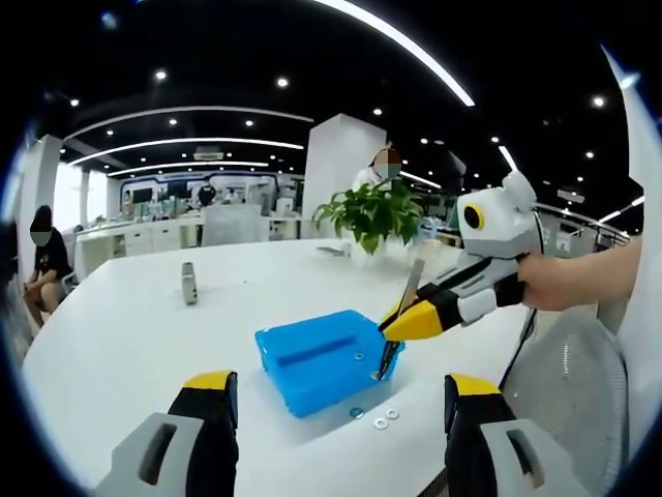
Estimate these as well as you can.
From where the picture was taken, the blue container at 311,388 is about 19.0 cm away.
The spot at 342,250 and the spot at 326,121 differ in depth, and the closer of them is the spot at 342,250.
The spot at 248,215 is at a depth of 155.0 cm.
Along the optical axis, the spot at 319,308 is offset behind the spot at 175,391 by 28.4 cm.
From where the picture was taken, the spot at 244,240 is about 155.1 cm away.
